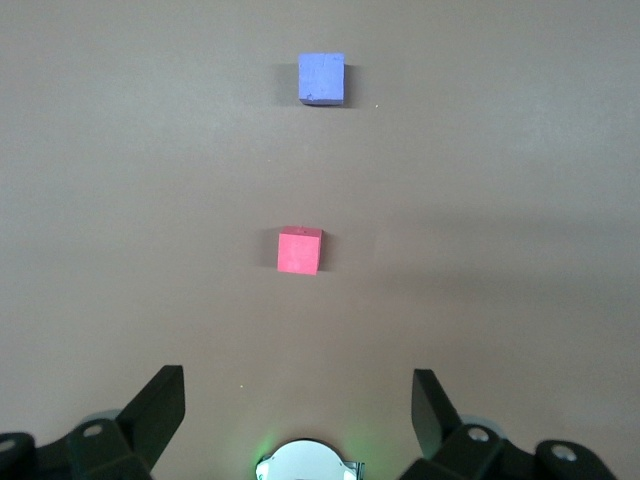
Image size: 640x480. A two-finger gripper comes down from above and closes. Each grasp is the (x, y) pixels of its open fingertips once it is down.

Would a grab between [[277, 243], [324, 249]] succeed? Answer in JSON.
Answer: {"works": true}

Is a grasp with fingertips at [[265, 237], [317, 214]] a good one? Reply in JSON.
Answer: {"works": false, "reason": "slips"}

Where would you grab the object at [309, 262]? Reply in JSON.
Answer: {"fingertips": [[274, 246], [326, 251]]}

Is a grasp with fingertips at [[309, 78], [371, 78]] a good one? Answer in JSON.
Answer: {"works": false, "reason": "finger_hits_object"}

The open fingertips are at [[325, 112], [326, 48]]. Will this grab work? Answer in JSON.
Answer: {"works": true}

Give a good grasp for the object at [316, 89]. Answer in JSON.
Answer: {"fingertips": [[294, 81], [350, 80]]}

